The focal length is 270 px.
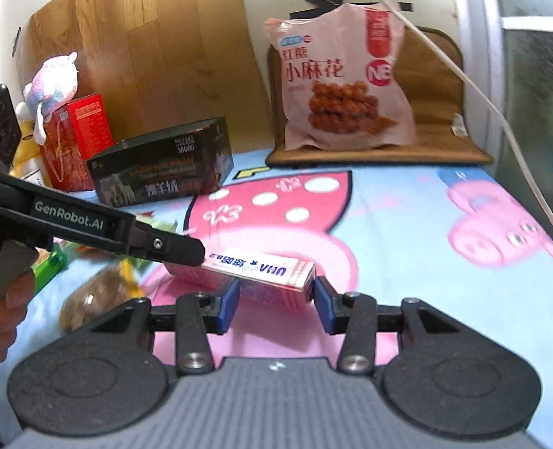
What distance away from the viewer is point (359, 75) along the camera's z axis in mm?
301

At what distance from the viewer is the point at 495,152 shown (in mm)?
343

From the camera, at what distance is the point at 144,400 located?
1.65 inches

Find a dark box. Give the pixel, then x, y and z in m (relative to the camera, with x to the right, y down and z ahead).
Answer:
(164, 166), at (-0.137, -0.071, 0.310)

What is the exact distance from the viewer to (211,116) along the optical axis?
0.487m

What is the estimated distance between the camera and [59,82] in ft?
1.354

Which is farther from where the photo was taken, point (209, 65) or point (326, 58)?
point (209, 65)

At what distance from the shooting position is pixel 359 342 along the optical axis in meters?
0.065

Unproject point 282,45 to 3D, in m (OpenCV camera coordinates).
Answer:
(0.009, -0.257, 0.331)

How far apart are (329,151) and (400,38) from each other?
203 mm

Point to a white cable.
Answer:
(511, 138)

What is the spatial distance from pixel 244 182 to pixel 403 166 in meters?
0.205

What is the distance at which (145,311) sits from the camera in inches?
3.09

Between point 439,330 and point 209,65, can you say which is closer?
point 439,330

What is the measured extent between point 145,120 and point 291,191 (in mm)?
412

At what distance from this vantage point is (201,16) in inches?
14.22

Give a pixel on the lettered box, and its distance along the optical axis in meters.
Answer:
(266,276), 0.136 meters

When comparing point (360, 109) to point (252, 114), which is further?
point (252, 114)

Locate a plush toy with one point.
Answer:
(52, 82)

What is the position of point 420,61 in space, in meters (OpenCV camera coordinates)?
(0.235, -0.261, 0.338)

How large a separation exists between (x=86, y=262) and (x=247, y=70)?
1.281 feet

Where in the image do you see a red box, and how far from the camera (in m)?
[78, 137], 0.451 m

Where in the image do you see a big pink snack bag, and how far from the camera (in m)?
[343, 82], 0.312 m
